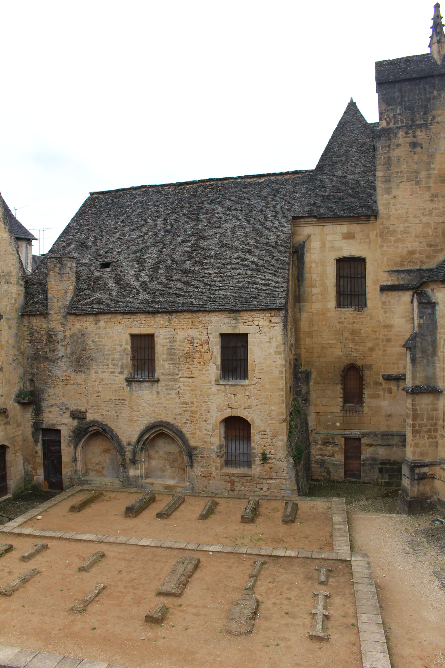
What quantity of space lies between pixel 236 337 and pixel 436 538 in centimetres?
882

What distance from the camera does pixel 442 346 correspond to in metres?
15.1

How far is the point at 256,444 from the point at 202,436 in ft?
6.69

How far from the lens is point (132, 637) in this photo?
9250mm

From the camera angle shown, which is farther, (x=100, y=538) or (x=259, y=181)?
(x=259, y=181)

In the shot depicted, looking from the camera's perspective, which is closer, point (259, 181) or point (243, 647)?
point (243, 647)

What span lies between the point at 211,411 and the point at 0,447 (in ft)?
27.9

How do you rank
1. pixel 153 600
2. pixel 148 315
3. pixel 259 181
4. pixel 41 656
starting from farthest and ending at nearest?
pixel 259 181 → pixel 148 315 → pixel 153 600 → pixel 41 656

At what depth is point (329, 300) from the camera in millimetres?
19641

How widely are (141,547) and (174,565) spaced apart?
148 centimetres

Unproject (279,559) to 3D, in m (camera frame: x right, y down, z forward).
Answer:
(1.48, 5.82, 12.25)

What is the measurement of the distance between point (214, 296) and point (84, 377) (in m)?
6.23

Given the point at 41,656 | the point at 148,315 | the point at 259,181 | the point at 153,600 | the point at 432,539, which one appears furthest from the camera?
the point at 259,181

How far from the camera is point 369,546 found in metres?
13.3

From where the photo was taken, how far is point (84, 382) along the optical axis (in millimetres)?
18812

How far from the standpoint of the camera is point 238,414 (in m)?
16.9

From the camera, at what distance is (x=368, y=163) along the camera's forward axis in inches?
798

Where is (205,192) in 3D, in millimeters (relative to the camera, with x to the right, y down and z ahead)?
(-799, -6632, 22188)

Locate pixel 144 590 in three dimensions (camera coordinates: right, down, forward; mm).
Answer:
(-1792, 5902, 10906)

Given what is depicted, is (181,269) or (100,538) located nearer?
(100,538)

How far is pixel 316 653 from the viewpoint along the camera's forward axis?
8.71 metres

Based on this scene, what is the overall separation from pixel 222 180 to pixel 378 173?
23.3ft

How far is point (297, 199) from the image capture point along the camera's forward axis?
2041 centimetres
